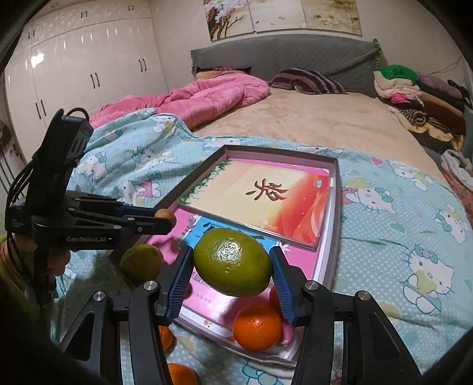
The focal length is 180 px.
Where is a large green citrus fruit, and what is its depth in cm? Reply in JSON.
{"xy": [232, 262], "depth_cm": 9.9}
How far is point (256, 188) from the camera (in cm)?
27.1
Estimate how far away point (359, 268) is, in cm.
15.0
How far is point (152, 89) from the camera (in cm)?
220.3
